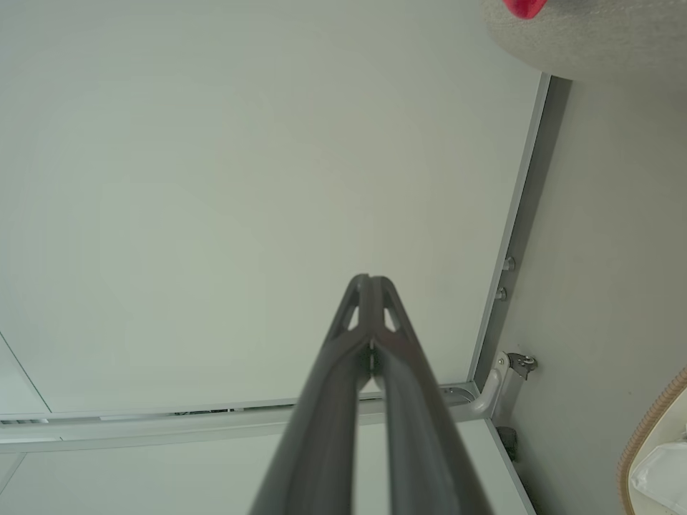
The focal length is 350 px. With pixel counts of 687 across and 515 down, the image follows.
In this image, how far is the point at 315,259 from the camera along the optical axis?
77.5 centimetres

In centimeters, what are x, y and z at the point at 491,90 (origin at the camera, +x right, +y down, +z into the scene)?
(27.3, -30.8, 63.2)

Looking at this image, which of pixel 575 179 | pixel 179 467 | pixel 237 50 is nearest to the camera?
pixel 237 50

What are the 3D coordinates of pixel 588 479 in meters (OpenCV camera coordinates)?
(0.468, 0.426, 0.639)

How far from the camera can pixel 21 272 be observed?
720mm

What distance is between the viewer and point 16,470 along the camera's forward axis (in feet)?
2.576

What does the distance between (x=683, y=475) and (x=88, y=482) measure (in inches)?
41.23

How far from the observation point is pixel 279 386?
3.109 ft

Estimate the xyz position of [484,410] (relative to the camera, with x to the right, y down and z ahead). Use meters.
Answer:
(0.357, 0.388, 0.873)

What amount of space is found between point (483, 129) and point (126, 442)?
3.515 ft

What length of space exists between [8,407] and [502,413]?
129.9 centimetres

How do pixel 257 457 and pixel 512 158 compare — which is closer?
pixel 512 158

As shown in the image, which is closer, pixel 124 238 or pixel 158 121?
pixel 158 121

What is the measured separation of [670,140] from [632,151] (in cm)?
6.3

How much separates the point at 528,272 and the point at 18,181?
3.468 feet

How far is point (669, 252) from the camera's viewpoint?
18.52 inches

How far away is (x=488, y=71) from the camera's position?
0.615m

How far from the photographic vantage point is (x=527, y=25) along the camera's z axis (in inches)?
10.92

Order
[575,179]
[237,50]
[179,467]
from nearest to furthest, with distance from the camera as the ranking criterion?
[237,50]
[575,179]
[179,467]

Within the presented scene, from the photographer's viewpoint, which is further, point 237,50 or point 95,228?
point 95,228

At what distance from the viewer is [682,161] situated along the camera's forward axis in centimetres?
44.5

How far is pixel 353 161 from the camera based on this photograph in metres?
0.681

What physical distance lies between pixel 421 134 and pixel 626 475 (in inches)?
23.25
